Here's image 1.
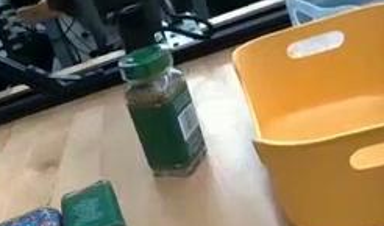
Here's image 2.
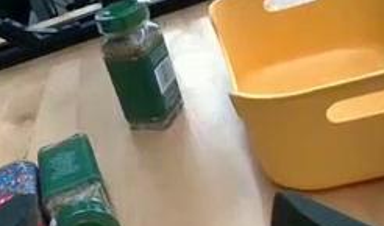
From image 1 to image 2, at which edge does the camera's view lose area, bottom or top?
Top.
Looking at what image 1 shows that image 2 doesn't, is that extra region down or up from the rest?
Up.
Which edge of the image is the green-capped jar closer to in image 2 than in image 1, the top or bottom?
Top.
